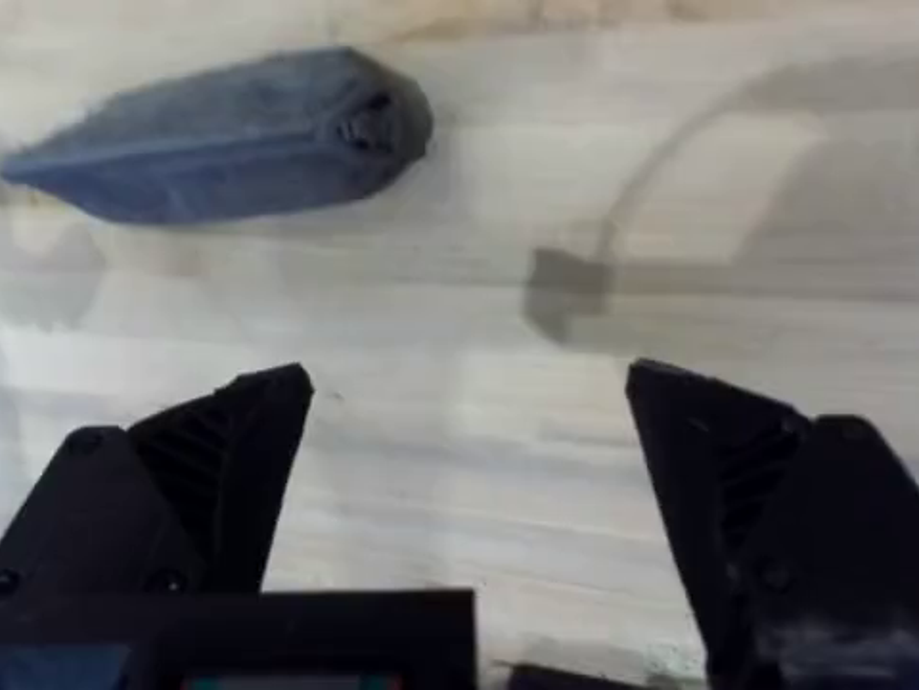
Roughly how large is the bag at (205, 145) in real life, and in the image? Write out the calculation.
Physical size ≈ 23.8 cm
Endpoints: (5, 179), (428, 109)
Size in pixels = √((428 - 5)² + (179 - 109)²) = 429 px
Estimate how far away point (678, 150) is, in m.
0.359
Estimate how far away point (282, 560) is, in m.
0.493
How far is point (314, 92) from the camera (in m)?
0.362
